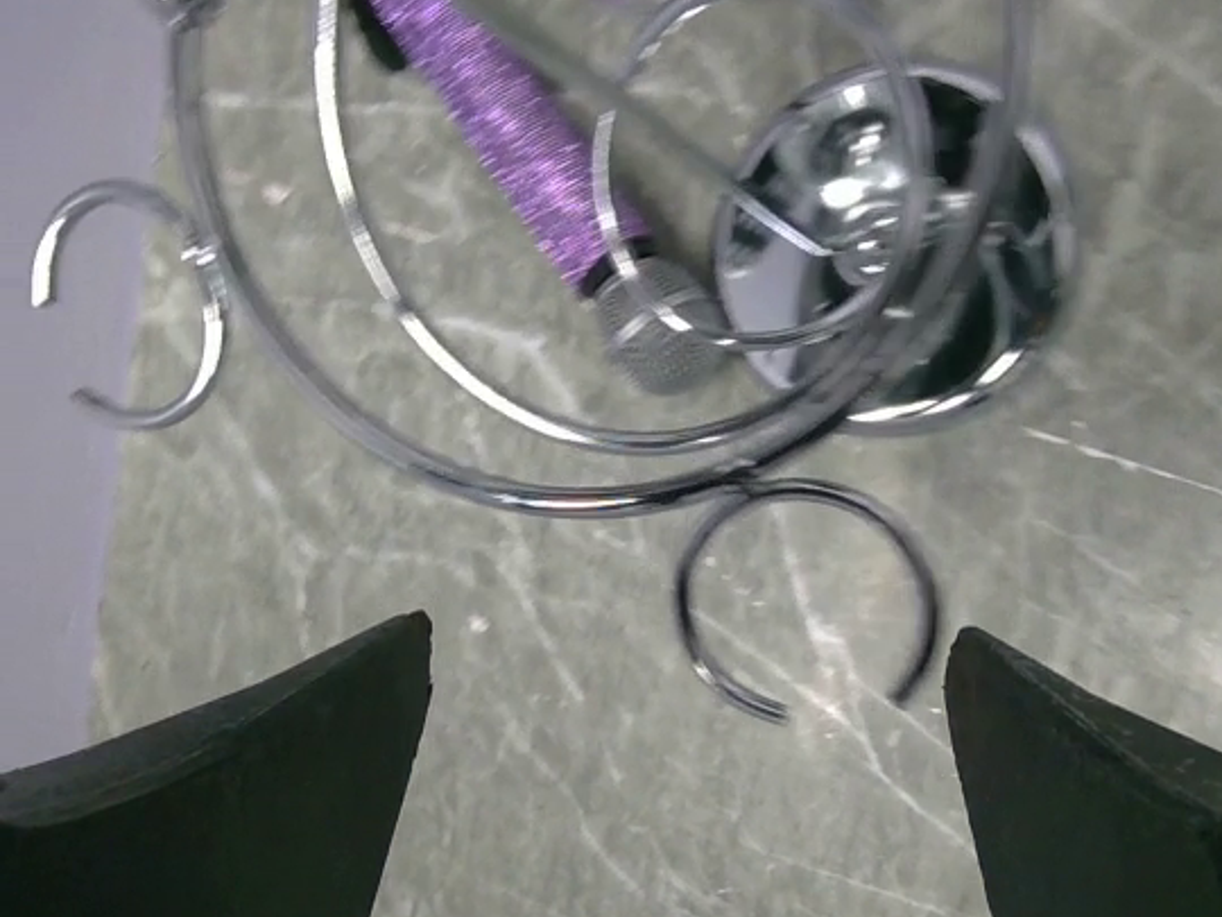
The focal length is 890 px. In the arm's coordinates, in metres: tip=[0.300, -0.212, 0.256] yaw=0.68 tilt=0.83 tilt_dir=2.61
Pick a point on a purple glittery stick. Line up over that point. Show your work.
Purple glittery stick: pixel (494, 93)
Going straight down, the gripper lands at: (916, 518)
Error right in the image: about -0.182 m
Error up in the image: about 0.181 m
Image right, in the arm's axes = (cos(yaw), sin(yaw)) = (cos(0.68), sin(0.68)) = (0.778, 0.629)
Image up, in the arm's axes = (-sin(yaw), cos(yaw)) = (-0.629, 0.778)
Move = error right * image right + error up * image up = -0.182 * (0.778, 0.629) + 0.181 * (-0.629, 0.778) = (-0.255, 0.026) m
New position = tip + move = (0.300, -0.212) + (-0.255, 0.026) = (0.045, -0.186) m
Length of the move = sqrt((-0.255)^2 + 0.026^2) = 0.256 m
Lined up before moving (within 0.02 m)? 0.256 >= 0.02, so no
